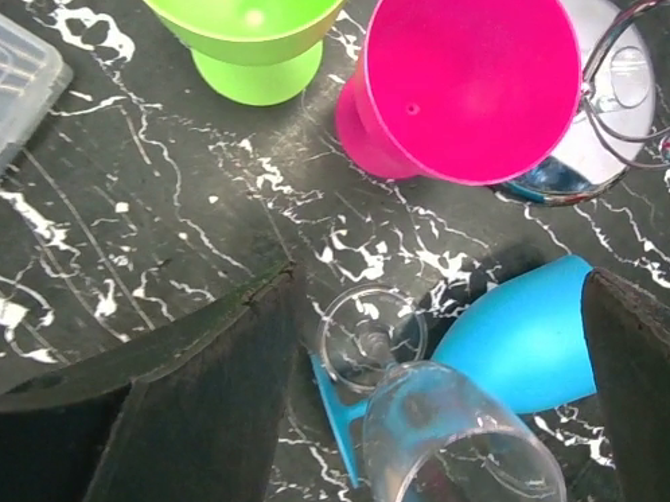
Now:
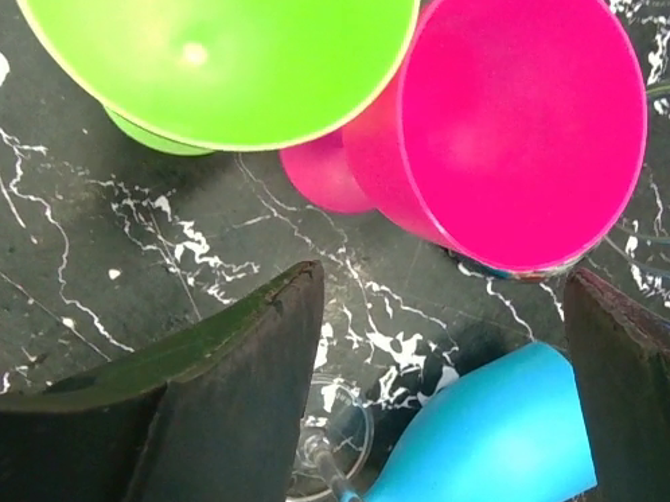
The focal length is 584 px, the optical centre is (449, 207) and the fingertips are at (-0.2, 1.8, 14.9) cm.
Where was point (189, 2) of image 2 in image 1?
out of view
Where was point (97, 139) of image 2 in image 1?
[196, 96]
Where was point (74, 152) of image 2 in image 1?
[181, 107]
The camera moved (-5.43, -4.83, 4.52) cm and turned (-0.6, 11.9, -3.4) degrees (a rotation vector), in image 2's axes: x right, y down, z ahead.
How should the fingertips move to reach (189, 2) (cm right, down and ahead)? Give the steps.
In image 1: out of view, so can't triangulate
Estimated depth ~ 14.4 cm
Right of the camera = (x - centre x) * depth / focal length = (189 - 449) * 14.4 / 584 = -6.4 cm
Down from the camera = (y - centre y) * depth / focal length = (2 - 207) * 14.4 / 584 = -5.1 cm
Offset = (right, down, depth) - fingertips = (-6.4, -5.1, 14.4) - (-0.2, 1.8, 14.9) = (-6.2, -6.9, -0.5) cm
Between the fingers? no
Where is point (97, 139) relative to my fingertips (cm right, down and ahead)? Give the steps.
In image 1: (196, 96)
Lens distortion: small
Without the rotation = (196, 96) rotated by (0.6, -11.9, 3.4) degrees = (43, 55)
Shift in y = 55 - 139 = -84 px
Pixels from centre = 55 - 207 = -152 px
Depth = (focal length * move down - pixels from centre * move ahead) / shift = (584 * (-4.83) - (-152) * 4.52) / (-84) = (-2820.72 - (-687.04)) / (-84) = -2133.68 / (-84) = 25.4 cm
Right of the camera ~ -15.5 cm
Down from the camera ~ -3.0 cm
Offset = (right, down, depth) - fingertips = (-15.5, -3.0, 25.4) - (-0.2, 1.8, 14.9) = (-15.3, -4.8, 10.5) cm
Between the fingers? no
